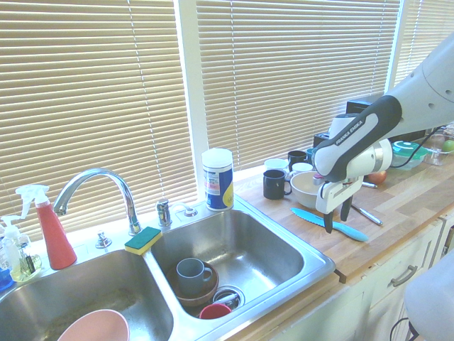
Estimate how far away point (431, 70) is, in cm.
42.2
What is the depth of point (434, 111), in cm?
43.8
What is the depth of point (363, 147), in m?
0.533
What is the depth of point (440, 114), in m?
0.438
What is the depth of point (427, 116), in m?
0.447
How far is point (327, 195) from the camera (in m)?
0.732
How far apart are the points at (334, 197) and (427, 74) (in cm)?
39.6
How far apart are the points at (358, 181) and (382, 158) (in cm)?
22.1
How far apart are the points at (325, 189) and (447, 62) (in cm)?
39.9
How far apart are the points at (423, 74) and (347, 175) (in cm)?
25.1
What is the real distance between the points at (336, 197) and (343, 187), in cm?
4.2
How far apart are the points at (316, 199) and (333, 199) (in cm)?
4.4
